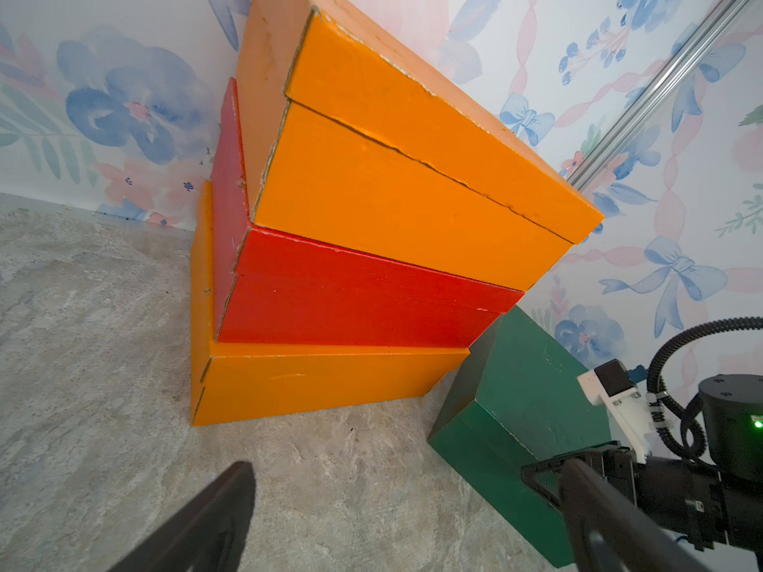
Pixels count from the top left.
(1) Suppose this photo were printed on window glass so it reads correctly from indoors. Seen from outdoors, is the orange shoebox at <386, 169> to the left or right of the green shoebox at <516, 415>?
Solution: Right
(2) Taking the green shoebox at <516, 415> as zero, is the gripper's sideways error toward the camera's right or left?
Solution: Left
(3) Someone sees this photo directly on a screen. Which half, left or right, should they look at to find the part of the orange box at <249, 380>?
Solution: Left
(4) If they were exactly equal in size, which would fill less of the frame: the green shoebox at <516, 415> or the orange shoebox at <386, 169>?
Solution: The green shoebox
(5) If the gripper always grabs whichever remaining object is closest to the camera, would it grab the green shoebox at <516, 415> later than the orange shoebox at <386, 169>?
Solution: Yes
